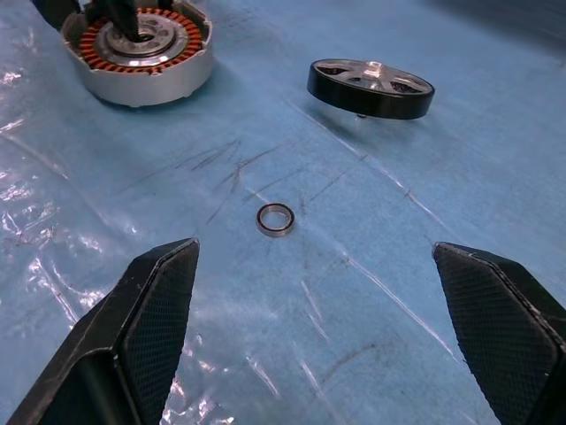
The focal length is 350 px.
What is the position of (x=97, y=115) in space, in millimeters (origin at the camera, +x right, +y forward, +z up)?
(-120, 228, 65)

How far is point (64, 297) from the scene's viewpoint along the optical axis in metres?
0.155

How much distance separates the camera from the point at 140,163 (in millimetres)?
205

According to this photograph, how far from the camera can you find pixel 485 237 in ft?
0.631

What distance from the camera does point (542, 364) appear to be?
0.203ft

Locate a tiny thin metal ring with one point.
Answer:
(275,219)

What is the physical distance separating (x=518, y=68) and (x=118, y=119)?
0.341m

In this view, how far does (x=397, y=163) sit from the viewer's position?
0.732ft

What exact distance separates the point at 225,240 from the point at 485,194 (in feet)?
0.521

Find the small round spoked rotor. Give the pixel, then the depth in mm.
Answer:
(371, 87), 213 mm

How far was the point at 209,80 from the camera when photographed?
0.856 feet

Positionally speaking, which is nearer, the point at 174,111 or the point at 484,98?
the point at 174,111

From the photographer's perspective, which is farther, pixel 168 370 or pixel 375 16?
pixel 375 16

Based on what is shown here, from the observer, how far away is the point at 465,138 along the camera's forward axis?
0.803ft

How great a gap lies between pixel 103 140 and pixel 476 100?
0.276m

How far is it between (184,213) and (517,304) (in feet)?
0.505

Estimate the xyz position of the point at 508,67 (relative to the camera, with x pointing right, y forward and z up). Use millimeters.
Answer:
(206, 313, 133)

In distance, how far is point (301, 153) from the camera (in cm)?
22.1

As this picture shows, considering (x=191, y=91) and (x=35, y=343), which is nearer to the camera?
(x=35, y=343)
